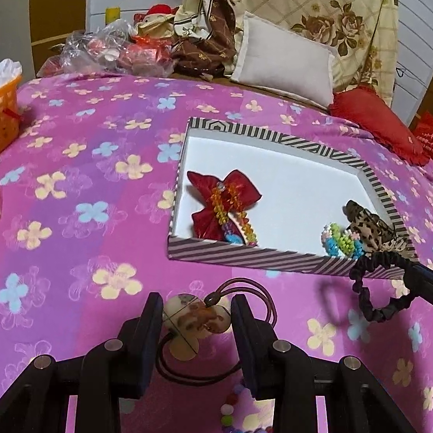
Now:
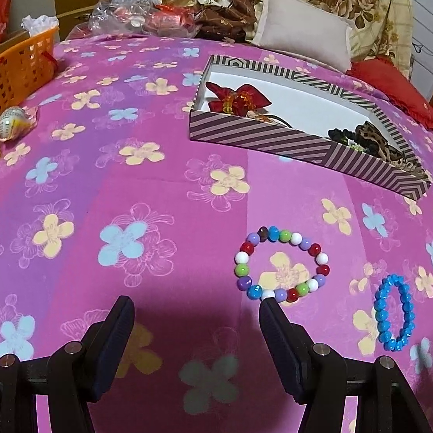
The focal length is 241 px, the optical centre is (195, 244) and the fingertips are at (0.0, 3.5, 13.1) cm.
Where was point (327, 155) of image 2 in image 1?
[317, 266]
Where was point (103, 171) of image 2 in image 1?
[77, 305]
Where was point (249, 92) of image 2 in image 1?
[238, 183]
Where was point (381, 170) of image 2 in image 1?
[372, 268]
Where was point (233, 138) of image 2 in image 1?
[218, 259]
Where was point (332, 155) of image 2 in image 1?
[323, 266]
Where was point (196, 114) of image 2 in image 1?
[177, 240]
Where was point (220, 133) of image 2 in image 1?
[203, 256]
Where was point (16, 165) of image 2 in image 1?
out of view
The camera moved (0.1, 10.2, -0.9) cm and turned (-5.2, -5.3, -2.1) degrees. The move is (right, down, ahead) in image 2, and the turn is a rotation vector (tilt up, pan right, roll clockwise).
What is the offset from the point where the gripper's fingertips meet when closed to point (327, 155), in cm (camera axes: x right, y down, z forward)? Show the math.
In image 1: (317, 266)
Lens distortion: too large to triangulate
Estimated depth: about 21.5 cm
Right of the camera: about 13.9 cm
Down from the camera: about -9.4 cm
Offset = (right, down, depth) - fingertips = (13.9, -9.4, 21.5) - (0.0, 3.5, 13.1) = (13.9, -12.9, 8.4) cm
If I closed now, would that point be between the fingertips? no
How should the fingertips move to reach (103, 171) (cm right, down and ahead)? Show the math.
In image 1: (77, 305)
Lens distortion: too large to triangulate
Estimated depth: about 20.7 cm
Right of the camera: about -8.7 cm
Down from the camera: about -6.9 cm
Offset = (right, down, depth) - fingertips = (-8.7, -6.9, 20.7) - (0.0, 3.5, 13.1) = (-8.7, -10.4, 7.6) cm
If I closed now, would that point be between the fingertips? no
